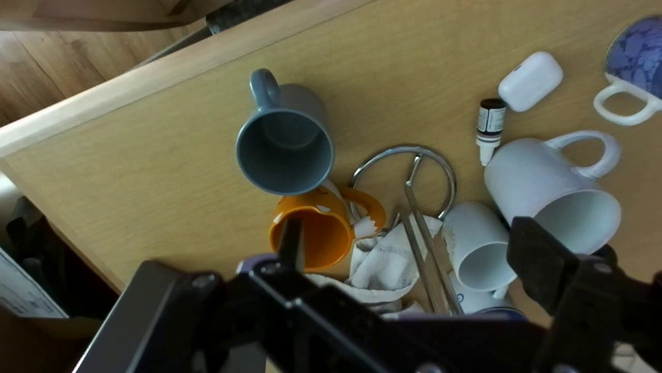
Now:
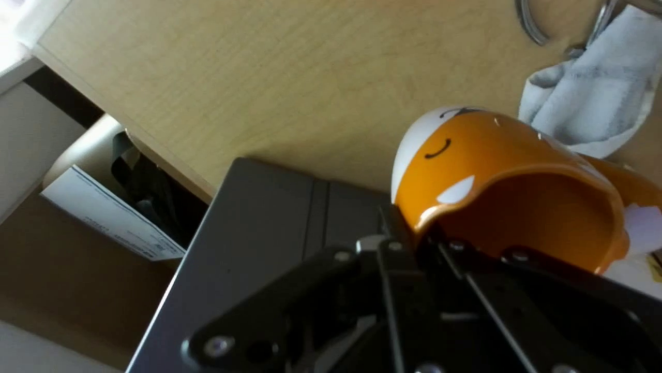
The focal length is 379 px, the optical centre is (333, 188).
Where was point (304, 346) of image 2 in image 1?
on the gripper
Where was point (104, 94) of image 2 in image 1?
[47, 201]
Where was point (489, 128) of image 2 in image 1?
hidden
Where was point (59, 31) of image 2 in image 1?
[24, 155]
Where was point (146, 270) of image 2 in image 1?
[8, 325]
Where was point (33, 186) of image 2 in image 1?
out of view
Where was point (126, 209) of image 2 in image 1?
[9, 263]
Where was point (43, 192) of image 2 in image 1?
out of view
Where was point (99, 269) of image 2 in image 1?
out of view
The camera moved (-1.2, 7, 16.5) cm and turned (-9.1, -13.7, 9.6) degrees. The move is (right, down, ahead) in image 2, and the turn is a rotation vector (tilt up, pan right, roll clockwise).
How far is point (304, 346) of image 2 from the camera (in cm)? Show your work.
In image 1: it moves with the camera, so can't triangulate
Estimated depth ≈ 10.3 cm
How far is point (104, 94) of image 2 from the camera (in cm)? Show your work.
In image 1: (47, 201)
Lens distortion: small
With the camera's turn undone = (47, 201) rotated by (9.1, 13.7, -9.6) degrees = (170, 177)
Shift in y = 177 − 94 = 83 px
Pixels from centre = 177 − 188 = -11 px
Depth = (focal length × move down − pixels from centre × move ahead) / shift = (379 × 7 − (-11) × 16.5) / 83 = (2653 − (-181.5)) / 83 = 2834.5 / 83 = 34.2 cm
